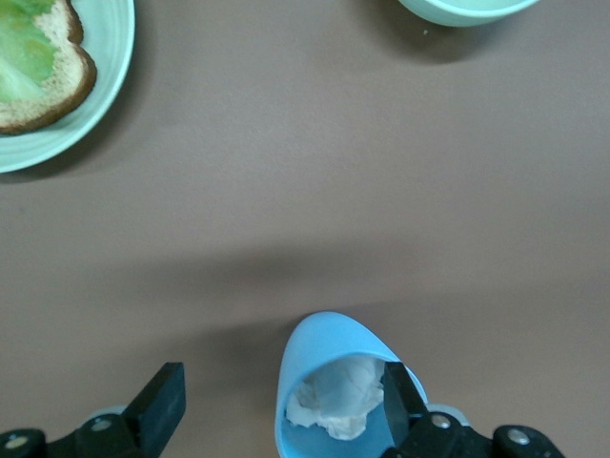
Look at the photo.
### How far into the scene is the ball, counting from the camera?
I can't answer that: there isn't a ball in the photo.

### I'd like the distance from the camera to the point at (430, 242).
28.5 cm.

### Locate a green plate and estimate the distance from the camera (cm).
(109, 57), 23.9 cm

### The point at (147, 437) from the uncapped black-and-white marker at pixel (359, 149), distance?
I can't see the uncapped black-and-white marker here.

### Quick check: how far is the point at (291, 221) from the point at (303, 122)?
7.2 cm.

